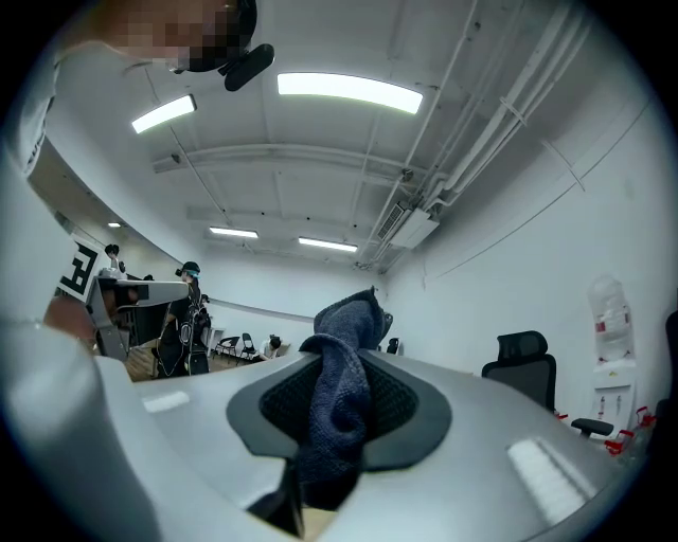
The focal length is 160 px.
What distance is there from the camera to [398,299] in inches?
151.32

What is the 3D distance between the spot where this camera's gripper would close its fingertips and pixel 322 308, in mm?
4503

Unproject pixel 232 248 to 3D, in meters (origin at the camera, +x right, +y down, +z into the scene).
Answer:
(-3.382, -0.702, 4.560)

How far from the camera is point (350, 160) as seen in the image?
7.147 feet

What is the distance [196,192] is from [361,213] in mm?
3737

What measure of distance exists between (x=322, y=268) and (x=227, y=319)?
3194 mm

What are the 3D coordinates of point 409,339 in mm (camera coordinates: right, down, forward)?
(1491, 1450, 3031)

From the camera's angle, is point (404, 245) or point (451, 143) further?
point (404, 245)

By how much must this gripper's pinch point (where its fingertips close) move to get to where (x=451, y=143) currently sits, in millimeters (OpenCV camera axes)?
(1493, -1712, 1386)

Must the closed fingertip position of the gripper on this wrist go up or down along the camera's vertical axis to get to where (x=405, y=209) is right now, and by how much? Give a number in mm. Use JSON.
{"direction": "up", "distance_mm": 973}

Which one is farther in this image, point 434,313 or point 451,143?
point 434,313

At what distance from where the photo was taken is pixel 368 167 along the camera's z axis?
2.25m

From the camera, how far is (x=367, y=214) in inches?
125.60

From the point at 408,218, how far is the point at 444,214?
2.511ft

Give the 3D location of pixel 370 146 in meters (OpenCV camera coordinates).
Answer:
(0.437, -1.683, 1.836)

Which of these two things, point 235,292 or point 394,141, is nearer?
point 394,141

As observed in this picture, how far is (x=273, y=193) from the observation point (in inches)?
112.32

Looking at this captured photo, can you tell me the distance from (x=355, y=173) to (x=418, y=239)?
5.341 feet

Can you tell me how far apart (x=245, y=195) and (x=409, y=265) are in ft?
12.94

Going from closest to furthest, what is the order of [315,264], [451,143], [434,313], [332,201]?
[451,143]
[434,313]
[332,201]
[315,264]

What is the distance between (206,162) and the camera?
6.686 ft

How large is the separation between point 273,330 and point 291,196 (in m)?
3.46

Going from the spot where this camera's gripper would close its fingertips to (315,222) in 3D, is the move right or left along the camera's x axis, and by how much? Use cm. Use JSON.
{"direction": "left", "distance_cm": 51.9}

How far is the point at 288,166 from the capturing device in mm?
2193

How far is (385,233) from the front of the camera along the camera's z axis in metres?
2.85

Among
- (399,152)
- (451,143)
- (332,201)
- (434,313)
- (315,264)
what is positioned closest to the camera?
(451,143)

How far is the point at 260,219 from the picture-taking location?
352.7cm
